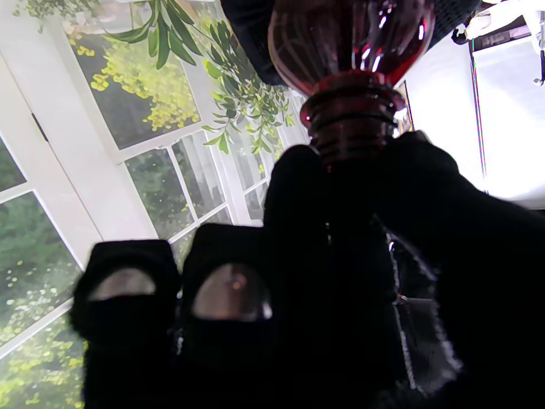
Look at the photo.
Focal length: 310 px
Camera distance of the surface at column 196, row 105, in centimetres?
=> Estimated at 61.9 cm.
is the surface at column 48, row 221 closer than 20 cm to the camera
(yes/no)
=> no
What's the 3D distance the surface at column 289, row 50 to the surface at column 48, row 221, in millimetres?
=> It's about 448 mm.
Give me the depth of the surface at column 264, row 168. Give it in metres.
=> Somewhere near 0.816 m.
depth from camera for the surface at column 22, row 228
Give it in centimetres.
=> Roughly 39.4 cm.
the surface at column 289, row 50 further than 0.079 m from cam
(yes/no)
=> yes
